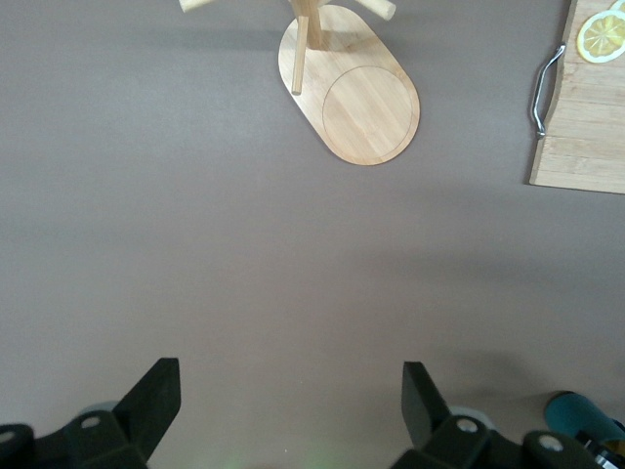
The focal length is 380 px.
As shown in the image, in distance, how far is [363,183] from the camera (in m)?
0.541

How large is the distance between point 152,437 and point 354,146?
0.455 m

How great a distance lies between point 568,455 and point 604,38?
56.0 cm

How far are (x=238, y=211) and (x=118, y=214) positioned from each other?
185mm

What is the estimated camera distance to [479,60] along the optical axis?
1.625 ft

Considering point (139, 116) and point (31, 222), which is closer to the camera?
point (139, 116)

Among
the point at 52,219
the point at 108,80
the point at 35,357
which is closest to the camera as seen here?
the point at 108,80

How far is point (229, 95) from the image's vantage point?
0.523 metres

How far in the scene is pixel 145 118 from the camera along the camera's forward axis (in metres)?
0.535

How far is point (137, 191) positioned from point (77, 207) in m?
0.100

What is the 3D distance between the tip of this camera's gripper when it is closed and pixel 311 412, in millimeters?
523

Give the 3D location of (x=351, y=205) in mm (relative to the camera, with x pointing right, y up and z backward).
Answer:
(51, 48, -549)

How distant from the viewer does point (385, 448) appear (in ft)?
2.110

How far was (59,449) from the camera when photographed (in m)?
0.100

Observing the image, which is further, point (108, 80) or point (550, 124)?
point (108, 80)

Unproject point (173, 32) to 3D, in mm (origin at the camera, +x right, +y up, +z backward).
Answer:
(-193, 279, -508)

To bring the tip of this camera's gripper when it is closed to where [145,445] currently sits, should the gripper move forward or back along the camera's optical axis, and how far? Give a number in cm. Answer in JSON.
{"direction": "back", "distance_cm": 4.1}

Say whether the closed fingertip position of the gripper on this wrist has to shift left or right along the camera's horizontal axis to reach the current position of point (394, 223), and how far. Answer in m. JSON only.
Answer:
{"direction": "right", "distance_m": 0.124}

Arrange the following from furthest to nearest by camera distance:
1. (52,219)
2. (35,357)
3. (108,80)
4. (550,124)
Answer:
1. (35,357)
2. (52,219)
3. (108,80)
4. (550,124)

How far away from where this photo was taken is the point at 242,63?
20.18 inches

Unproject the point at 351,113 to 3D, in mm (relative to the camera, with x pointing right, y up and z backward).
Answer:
(48, 170, -514)

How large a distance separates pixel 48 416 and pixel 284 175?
604 mm

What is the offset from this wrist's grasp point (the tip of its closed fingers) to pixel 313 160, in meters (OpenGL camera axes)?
(0.008, 0.173, -0.373)

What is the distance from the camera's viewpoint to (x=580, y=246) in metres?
0.544

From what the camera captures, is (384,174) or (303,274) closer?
(384,174)

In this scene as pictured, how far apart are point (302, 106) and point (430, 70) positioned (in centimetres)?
17.7

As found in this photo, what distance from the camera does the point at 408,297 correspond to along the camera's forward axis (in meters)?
0.576
